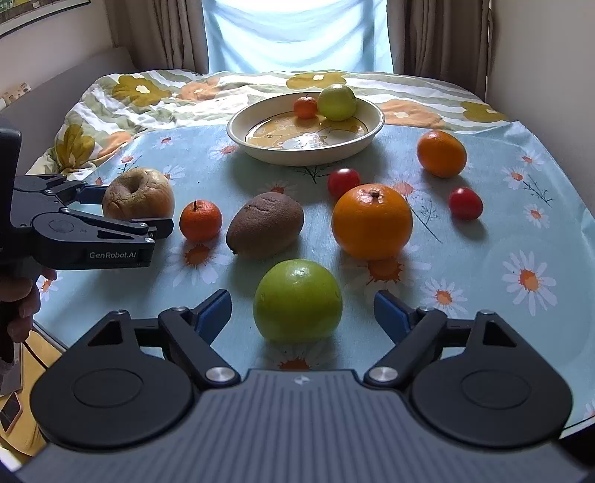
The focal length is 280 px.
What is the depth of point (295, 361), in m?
0.157
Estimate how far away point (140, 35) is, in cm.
118.4
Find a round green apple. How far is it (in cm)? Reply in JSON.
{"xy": [298, 301], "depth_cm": 11.3}
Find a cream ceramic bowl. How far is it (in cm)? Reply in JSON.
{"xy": [255, 114], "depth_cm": 38.1}
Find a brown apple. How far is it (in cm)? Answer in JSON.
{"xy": [141, 191], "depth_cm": 21.0}
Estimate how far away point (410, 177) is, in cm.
27.8
